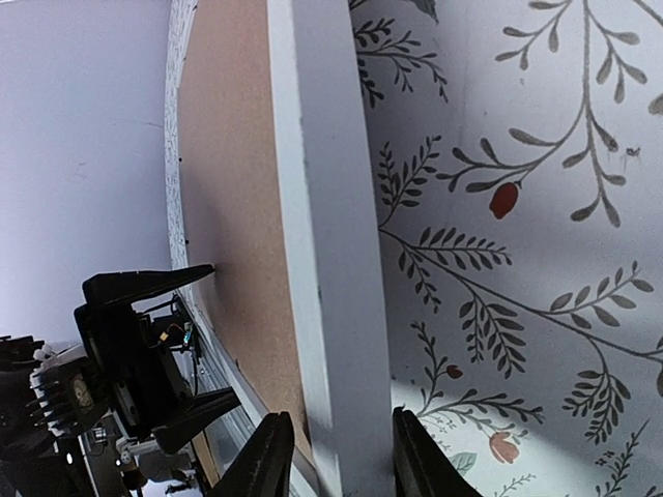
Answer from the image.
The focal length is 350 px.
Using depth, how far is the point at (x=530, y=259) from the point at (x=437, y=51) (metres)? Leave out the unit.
0.071
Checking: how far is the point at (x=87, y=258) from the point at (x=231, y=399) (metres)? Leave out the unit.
0.697
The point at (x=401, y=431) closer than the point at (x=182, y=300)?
Yes
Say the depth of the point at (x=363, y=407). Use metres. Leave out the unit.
0.073
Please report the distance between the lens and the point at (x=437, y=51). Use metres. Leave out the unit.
0.099
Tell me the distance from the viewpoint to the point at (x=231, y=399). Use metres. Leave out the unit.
0.214
